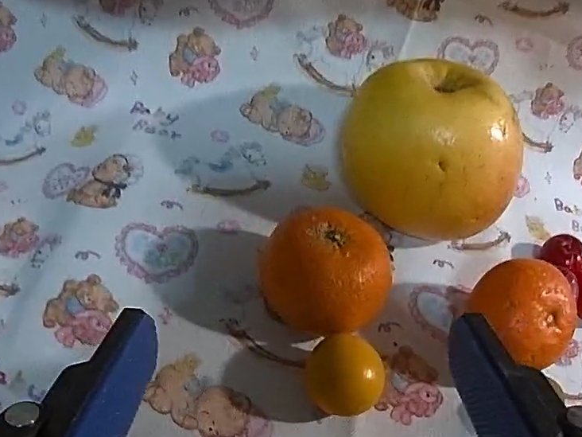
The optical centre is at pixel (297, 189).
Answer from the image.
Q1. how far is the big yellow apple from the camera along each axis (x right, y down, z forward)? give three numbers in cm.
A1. (5.3, -2.1, 19.0)

